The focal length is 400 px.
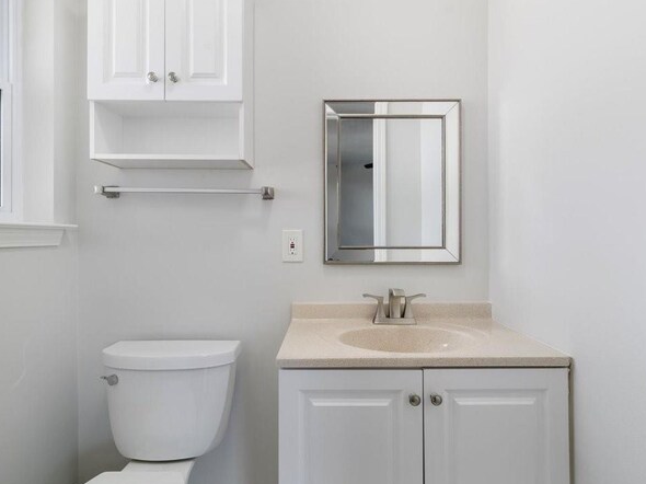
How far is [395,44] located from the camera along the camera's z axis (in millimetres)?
1574

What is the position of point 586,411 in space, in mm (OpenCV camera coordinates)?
(672, 431, 1032)

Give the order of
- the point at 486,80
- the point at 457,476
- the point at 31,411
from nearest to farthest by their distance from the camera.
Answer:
1. the point at 457,476
2. the point at 31,411
3. the point at 486,80

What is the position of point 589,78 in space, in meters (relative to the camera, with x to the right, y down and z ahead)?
(0.66, -0.40, 0.99)

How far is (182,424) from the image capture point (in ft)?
4.47

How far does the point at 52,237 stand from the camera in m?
1.44

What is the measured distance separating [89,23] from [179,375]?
1228 mm

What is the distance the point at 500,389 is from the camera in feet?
3.59

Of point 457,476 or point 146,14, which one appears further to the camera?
point 146,14

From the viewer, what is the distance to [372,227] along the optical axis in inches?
62.9

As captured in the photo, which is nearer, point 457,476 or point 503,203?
point 457,476

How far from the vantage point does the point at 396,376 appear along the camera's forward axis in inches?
43.3

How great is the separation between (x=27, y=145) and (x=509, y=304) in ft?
6.02

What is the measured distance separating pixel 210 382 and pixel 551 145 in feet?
4.32

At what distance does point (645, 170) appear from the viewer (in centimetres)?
82

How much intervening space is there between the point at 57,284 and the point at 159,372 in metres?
0.52

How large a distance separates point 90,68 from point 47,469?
54.9 inches

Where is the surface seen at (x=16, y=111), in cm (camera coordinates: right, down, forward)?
(-108, -46, 142)

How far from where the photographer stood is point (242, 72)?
137 cm

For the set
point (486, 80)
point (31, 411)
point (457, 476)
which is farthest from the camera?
point (486, 80)

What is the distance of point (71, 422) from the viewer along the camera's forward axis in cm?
157

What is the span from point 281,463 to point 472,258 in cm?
102

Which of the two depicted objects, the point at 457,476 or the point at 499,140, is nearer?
the point at 457,476
